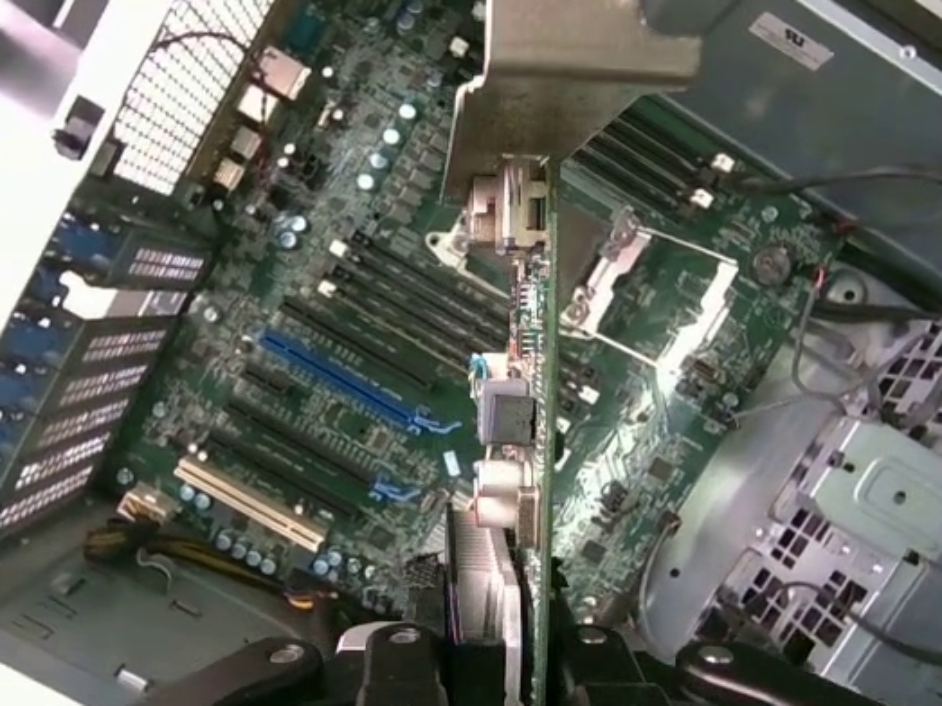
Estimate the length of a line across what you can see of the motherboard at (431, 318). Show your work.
Real span: about 29.2 cm
Edge pixels: (226, 201), (702, 472)
Span in the image = sqrt((702 - 226)^2 + (472 - 201)^2) = 548 px
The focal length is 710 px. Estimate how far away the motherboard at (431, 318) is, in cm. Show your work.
Depth = focal length * real span / span in the image = 710 * 29.2 / 548 = 37.8 cm
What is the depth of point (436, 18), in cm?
36.0
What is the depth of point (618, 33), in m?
0.08
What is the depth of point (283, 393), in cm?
37.5
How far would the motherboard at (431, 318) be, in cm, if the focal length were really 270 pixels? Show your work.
Depth = focal length * real span / span in the image = 270 * 29.2 / 548 = 14.4 cm
